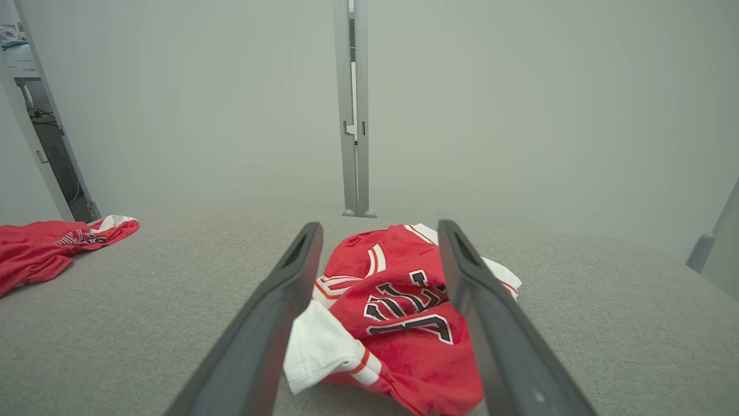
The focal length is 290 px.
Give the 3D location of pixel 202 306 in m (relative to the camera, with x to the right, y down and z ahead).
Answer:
(-0.182, 0.108, 0.309)

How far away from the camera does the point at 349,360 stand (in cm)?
18.5

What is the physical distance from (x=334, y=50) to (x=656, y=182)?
2.879 ft

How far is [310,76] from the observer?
2.454ft

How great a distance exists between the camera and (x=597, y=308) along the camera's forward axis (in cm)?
30.4

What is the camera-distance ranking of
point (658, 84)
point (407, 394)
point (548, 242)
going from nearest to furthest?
point (407, 394)
point (548, 242)
point (658, 84)

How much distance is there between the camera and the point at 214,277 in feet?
1.166

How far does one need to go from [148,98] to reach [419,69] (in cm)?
81.4

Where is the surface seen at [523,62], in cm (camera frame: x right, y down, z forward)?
(35.8, -33.7, 65.2)

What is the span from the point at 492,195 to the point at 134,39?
3.636 feet

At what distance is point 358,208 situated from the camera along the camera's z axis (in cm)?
87.6

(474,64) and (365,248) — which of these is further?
(474,64)

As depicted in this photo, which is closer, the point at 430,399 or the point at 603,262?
the point at 430,399

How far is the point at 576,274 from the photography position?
0.361 m

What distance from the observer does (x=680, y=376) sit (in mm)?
229

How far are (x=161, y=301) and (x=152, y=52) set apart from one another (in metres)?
0.823

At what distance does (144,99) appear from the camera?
853 millimetres

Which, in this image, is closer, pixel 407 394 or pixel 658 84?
pixel 407 394

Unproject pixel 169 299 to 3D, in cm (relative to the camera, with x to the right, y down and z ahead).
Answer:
(-22.9, 10.5, 32.2)

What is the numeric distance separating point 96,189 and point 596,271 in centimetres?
148.0

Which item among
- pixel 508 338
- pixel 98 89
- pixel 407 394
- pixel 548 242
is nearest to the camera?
pixel 508 338

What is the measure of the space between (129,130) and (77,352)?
35.55 inches

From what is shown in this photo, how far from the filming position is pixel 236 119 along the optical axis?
2.718 feet
